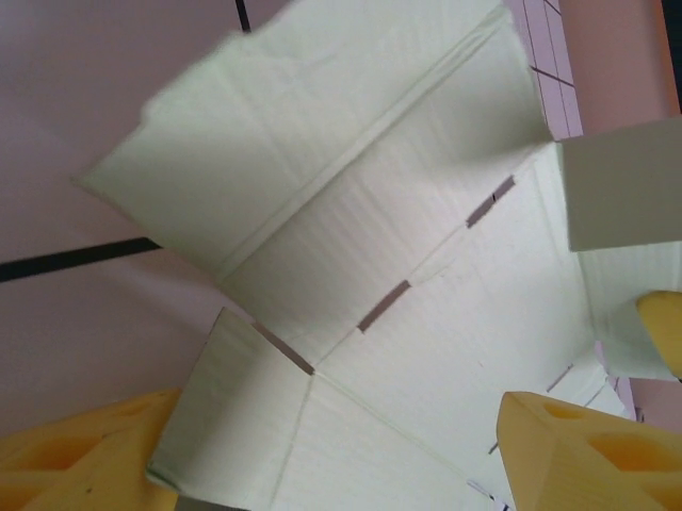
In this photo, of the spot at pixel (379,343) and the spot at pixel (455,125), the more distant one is the spot at pixel (379,343).
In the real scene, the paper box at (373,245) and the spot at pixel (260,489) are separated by 6.8 cm, point to point.
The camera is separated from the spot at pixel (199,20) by 13.4 cm.
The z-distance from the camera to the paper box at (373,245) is 11.1 cm.
